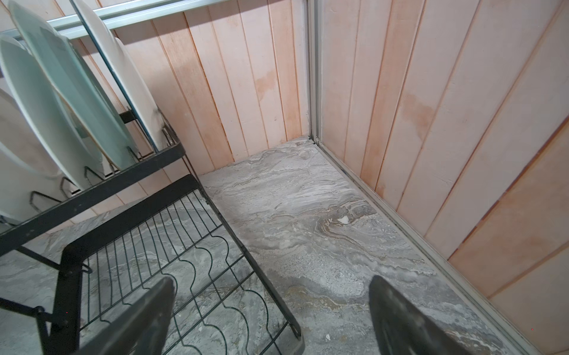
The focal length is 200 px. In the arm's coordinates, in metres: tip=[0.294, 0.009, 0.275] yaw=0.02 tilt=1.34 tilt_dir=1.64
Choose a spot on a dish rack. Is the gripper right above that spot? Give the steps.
Dish rack: pixel (123, 172)
Where the gripper would land: below the picture
Offset right in the picture ~ -0.163 m
Offset up in the picture ~ 0.130 m
Picture right, in the arm's axes = (cos(yaw), sin(yaw)) = (cos(0.02), sin(0.02)) = (1.000, 0.020)
Picture up, in the arm's axes = (-sin(yaw), cos(yaw)) = (-0.020, 1.000)
Move = offset right * picture right + offset up * picture up = -0.163 * (1.000, 0.020) + 0.130 * (-0.020, 1.000) = (-0.166, 0.127) m
New position = tip + move = (0.294, 0.009) + (-0.166, 0.127) = (0.128, 0.136) m
Distance to move = sqrt((-0.166)**2 + 0.127**2) = 0.209 m
Lined up (within 0.02 m)? 0.209 >= 0.02, so no
